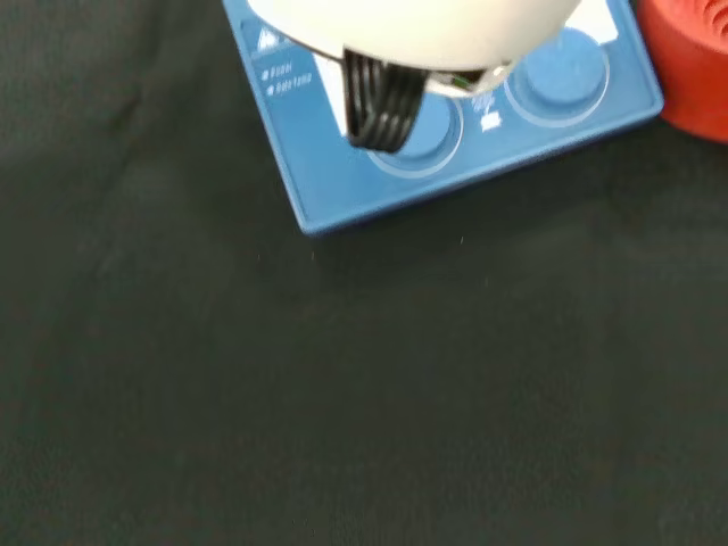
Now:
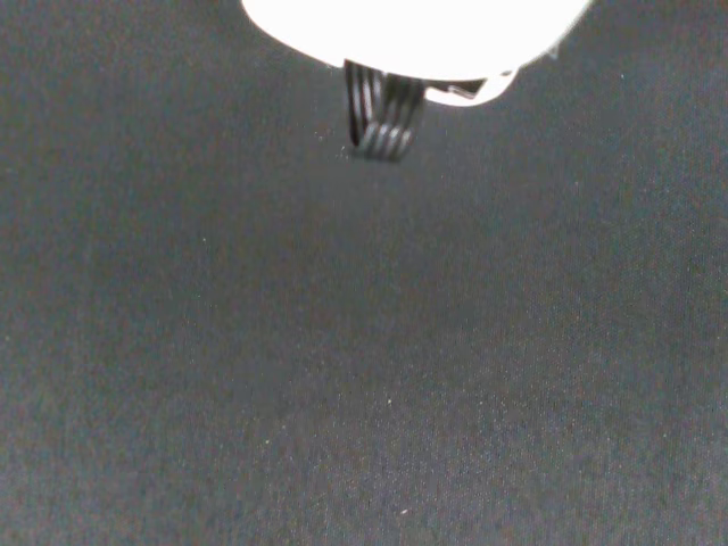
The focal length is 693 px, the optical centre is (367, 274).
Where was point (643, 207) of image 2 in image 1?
[580, 410]
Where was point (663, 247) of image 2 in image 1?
[598, 440]
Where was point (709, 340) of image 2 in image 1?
[640, 512]
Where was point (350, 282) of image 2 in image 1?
[368, 474]
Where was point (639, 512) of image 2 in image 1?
out of view
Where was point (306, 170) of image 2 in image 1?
[333, 389]
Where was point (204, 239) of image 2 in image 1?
[257, 444]
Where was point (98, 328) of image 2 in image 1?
[176, 518]
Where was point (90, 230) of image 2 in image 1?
[173, 441]
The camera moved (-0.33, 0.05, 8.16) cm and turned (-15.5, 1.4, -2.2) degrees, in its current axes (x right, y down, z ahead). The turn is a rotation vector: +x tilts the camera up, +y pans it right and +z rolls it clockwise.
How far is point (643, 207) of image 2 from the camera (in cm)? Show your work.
Same point in image 1: (580, 410)
Lens distortion: small
Corrected for the turn = (580, 410) rotated by (15.5, -1.4, 2.2) degrees = (556, 228)
Shift in x = 556 - 643 = -87 px
Pixels from centre = 556 - 367 = 189 px
Depth = (focal length × move right - pixels from centre × move ahead) / shift = (693 × (-0.33) - 189 × 8.16) / (-87) = (-228.69 - 1542.24) / (-87) = -1770.93 / (-87) = 20.4 cm
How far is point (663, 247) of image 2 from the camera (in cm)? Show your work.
Same point in image 1: (598, 440)
Lens distortion: small
Corrected for the turn = (598, 440) rotated by (15.5, -1.4, 2.2) degrees = (570, 257)
Shift in x = 570 - 663 = -93 px
Pixels from centre = 570 - 367 = 203 px
Depth = (focal length × move right - pixels from centre × move ahead) / shift = (693 × (-0.33) - 203 × 8.16) / (-93) = (-228.69 - 1656.48) / (-93) = -1885.17 / (-93) = 20.3 cm
